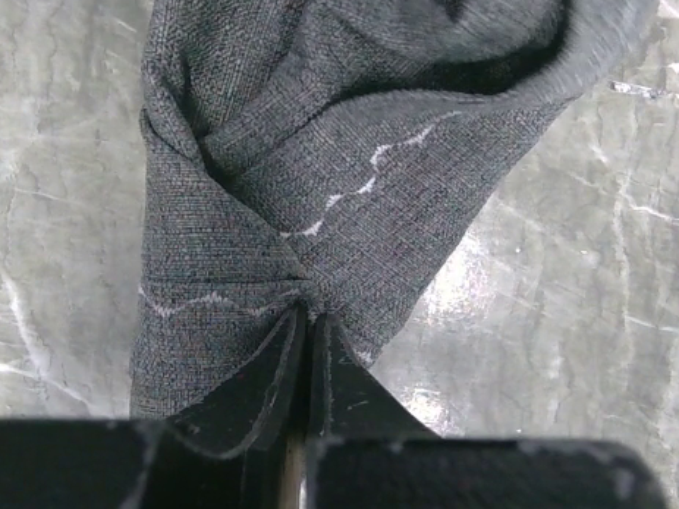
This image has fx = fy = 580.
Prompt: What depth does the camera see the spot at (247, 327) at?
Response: about 142 mm

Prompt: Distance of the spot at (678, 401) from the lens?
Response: about 182 mm

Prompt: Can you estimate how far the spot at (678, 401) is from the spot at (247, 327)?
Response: about 140 mm

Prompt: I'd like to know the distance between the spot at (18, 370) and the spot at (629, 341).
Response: about 182 mm

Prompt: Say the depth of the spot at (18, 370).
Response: about 161 mm

